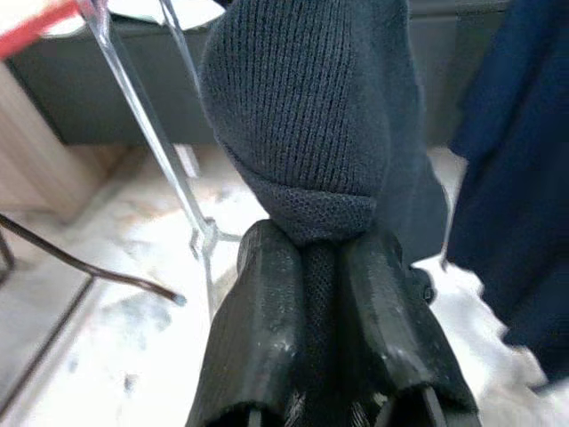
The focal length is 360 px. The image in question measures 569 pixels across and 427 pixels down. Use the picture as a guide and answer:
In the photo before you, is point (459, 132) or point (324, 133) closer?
point (324, 133)

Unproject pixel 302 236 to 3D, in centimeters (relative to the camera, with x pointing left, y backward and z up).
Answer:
(-0.4, -7.7, -0.5)

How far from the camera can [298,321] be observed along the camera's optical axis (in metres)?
0.06

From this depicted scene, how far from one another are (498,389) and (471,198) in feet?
1.31

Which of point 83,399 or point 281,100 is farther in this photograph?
point 83,399

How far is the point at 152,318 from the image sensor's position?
91.2cm

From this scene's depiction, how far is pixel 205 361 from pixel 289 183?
38 millimetres

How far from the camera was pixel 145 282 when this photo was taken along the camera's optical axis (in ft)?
2.83

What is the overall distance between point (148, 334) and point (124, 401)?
14.9 cm

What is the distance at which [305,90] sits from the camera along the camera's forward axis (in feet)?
0.23

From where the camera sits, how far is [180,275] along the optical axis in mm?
987

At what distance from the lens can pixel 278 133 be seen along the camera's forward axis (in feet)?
0.24

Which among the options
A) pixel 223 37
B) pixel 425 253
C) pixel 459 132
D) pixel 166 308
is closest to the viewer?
pixel 223 37

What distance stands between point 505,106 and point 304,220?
1.512ft

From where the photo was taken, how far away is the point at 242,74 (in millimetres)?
73

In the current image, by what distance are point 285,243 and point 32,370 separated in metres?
0.90

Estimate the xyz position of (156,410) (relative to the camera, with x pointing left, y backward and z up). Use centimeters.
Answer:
(27.2, -76.5, -41.9)

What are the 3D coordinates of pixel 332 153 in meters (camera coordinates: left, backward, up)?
(-0.010, -0.074, 0.012)

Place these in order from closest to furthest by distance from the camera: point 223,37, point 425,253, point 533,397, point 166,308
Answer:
1. point 223,37
2. point 425,253
3. point 533,397
4. point 166,308

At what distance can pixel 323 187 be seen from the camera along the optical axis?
2.96 inches

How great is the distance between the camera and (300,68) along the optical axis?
0.233 feet

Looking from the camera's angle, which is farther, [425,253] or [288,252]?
[425,253]
